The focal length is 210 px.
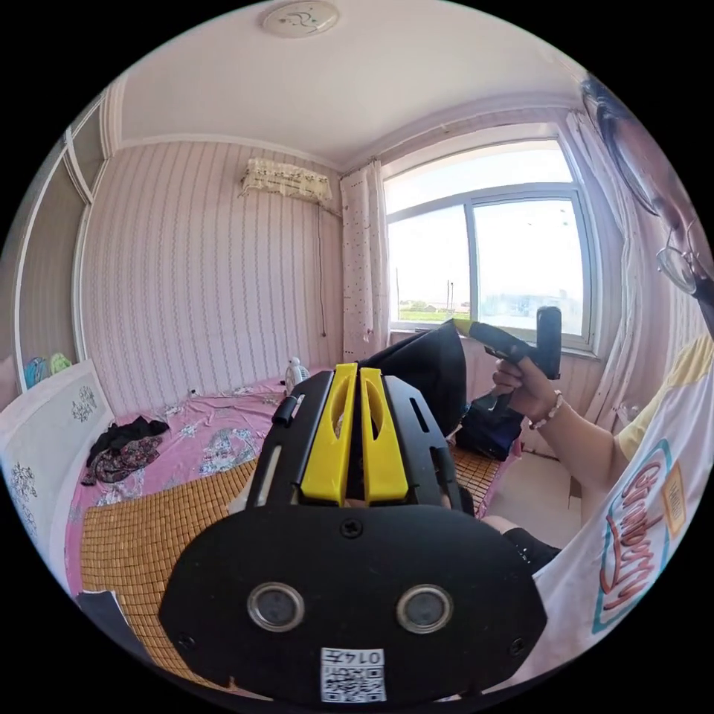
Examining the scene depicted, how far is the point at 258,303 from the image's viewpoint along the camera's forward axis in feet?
8.30

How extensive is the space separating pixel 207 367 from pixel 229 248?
1.52 m

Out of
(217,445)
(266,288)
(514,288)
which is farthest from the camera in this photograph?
(266,288)

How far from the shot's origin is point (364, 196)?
8.418 feet

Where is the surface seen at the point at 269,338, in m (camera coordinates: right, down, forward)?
(-1.233, -0.354, 2.731)

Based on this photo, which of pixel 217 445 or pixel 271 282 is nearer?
pixel 217 445

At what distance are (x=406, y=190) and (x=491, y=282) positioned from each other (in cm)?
194.9

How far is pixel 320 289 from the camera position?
3117 millimetres

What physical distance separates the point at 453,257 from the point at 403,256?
0.78m

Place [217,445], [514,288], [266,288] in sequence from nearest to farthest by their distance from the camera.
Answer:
[217,445], [514,288], [266,288]

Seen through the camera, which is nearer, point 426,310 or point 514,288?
point 514,288

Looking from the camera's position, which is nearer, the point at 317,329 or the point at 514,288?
the point at 514,288

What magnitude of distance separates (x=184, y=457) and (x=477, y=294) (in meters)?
3.34

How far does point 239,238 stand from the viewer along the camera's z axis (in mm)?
2122

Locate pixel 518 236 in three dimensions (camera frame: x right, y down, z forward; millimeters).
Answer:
(1874, -1498, 1757)

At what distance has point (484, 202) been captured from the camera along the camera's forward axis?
1.87m

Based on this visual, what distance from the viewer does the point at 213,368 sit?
2271mm

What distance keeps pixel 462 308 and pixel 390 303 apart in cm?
102.1

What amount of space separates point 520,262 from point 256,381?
3.65 meters

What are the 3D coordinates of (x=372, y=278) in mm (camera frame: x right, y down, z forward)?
(198, -1251, 2901)

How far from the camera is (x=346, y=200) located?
9.166 ft

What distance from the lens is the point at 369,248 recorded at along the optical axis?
9.196 ft

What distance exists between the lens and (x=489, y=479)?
3.005 feet
